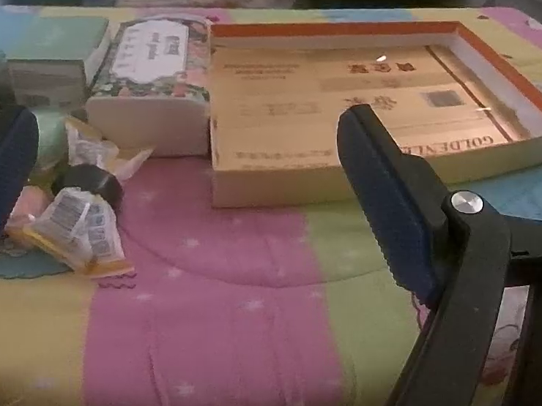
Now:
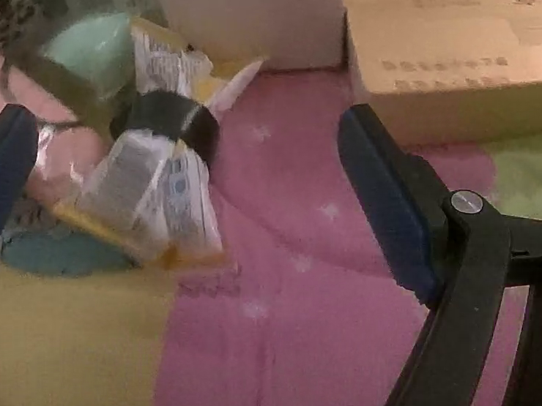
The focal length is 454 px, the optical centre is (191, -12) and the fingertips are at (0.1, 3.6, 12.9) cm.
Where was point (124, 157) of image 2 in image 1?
[63, 202]
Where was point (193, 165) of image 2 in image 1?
[106, 210]
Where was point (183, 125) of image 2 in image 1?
[100, 186]
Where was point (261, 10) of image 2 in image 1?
[151, 117]
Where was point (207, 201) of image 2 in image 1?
[115, 231]
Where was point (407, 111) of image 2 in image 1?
[246, 183]
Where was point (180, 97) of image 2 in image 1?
[98, 168]
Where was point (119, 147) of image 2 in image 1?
[60, 197]
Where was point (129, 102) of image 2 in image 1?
[63, 171]
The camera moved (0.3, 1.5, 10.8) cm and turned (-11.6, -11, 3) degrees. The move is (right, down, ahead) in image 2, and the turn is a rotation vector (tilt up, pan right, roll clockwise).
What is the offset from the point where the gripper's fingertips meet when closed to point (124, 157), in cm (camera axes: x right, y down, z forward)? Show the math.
In image 1: (63, 202)
Lens distortion: too large to triangulate
Depth by eye: about 14.7 cm
Right of the camera: about -2.3 cm
Down from the camera: about 5.8 cm
From the fingertips = (right, down, depth) - fingertips = (-2.3, 5.8, 14.7) - (0.1, 3.6, 12.9) = (-2.4, 2.2, 1.8) cm
Would the fingertips close on that exact spot? no
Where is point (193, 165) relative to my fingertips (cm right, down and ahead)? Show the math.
In image 1: (106, 210)
Lens distortion: too large to triangulate
Depth by eye: about 14.9 cm
Right of the camera: about 0.1 cm
Down from the camera: about 6.1 cm
From the fingertips = (right, down, depth) - fingertips = (0.1, 6.1, 14.9) - (0.1, 3.6, 12.9) = (0.0, 2.5, 2.0) cm
Would the fingertips close on that exact spot? no
